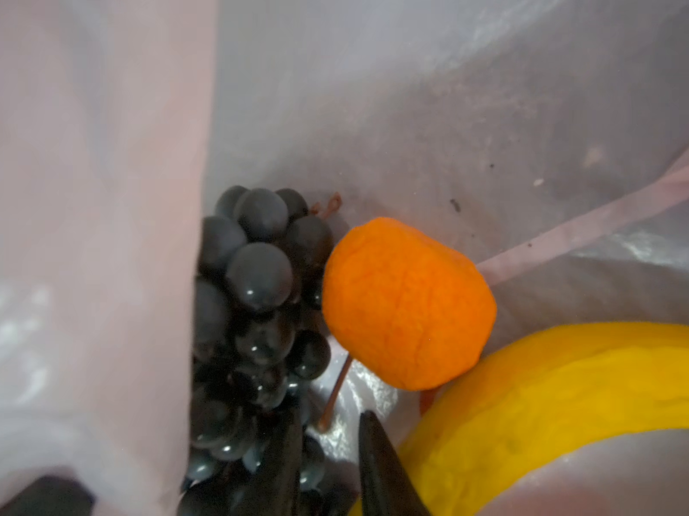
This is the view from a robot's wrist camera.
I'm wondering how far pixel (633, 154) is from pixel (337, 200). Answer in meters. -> 0.101 meters.
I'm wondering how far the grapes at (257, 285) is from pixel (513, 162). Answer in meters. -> 0.098 meters.
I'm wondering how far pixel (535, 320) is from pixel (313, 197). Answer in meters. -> 0.100 meters.
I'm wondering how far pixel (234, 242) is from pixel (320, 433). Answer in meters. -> 0.098 meters.
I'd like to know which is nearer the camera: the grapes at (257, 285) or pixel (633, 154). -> The grapes at (257, 285).
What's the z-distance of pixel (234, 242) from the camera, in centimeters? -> 8.4 centimeters.
